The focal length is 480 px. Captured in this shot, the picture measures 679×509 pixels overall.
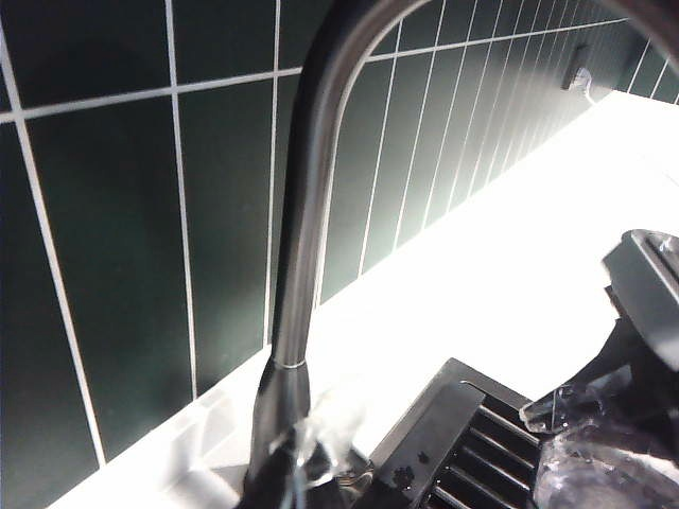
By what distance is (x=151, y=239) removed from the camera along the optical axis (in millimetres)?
279

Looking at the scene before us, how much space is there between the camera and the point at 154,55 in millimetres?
235

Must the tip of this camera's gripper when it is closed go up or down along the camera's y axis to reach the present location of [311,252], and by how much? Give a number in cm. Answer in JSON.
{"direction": "up", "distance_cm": 3.9}

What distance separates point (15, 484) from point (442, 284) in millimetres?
514

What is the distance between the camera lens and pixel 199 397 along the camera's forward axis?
38.1 cm

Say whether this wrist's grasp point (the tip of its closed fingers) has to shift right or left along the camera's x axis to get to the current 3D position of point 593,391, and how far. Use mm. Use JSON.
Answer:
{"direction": "right", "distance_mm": 157}

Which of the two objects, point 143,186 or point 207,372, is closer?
point 143,186

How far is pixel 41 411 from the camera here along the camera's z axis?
0.869 feet

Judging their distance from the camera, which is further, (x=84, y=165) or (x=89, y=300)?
(x=89, y=300)

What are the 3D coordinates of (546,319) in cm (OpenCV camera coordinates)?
(25.6, 8.3, 62.5)

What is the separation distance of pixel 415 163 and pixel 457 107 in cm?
10.0

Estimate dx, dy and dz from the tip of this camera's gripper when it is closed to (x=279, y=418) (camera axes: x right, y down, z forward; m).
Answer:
(-0.037, 0.071, 0.226)

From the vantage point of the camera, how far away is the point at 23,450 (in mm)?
264

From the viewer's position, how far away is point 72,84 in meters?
0.210

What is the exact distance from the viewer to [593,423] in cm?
27.6

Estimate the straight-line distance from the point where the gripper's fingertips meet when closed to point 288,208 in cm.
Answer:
16.9

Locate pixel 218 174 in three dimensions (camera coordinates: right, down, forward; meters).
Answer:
(-0.082, -0.051, 0.302)

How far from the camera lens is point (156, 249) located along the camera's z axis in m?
0.285

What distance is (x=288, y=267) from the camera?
267 mm

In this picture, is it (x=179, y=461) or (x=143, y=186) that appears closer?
(x=143, y=186)

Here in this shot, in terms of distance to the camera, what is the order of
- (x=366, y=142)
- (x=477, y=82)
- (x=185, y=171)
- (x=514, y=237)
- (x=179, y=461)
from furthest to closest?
(x=514, y=237), (x=477, y=82), (x=366, y=142), (x=179, y=461), (x=185, y=171)

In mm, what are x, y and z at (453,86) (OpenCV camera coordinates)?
(120, -193, 551)

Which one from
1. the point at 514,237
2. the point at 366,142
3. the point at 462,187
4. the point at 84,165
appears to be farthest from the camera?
the point at 514,237

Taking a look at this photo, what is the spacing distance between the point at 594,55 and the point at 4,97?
4.076 feet

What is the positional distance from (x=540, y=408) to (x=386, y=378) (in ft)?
0.710

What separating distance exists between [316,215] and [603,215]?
2.752ft

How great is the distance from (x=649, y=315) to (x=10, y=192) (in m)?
0.295
